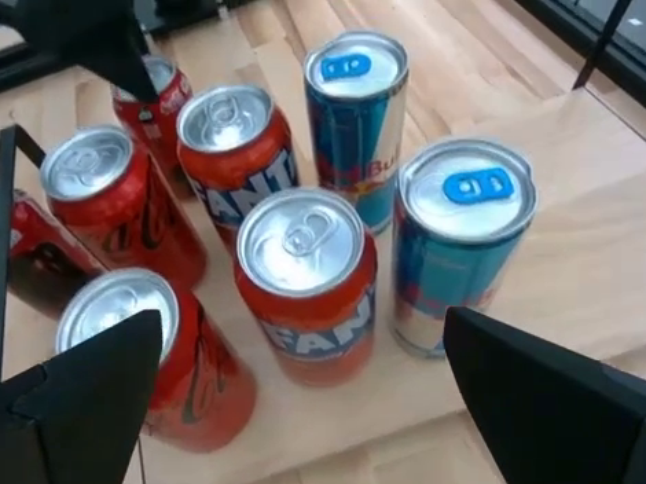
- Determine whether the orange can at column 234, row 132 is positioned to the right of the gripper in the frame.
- no
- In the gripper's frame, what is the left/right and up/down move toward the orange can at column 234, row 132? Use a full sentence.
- To line the gripper up with the orange can at column 234, row 132 in its own frame, it should move 2.7 cm to the left and 3.0 cm up.
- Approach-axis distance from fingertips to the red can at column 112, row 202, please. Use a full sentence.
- Along where the gripper points, the separation between its tips and the red can at column 112, row 202 is 13.4 cm.
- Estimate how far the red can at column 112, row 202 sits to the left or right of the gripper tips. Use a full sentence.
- The side-to-side move that centers the gripper on the red can at column 112, row 202 is 9.2 cm to the left.
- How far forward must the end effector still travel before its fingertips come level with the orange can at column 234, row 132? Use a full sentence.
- Ignoring sideways offset, the orange can at column 234, row 132 is ahead of the fingertips along the approach axis by 14.8 cm.
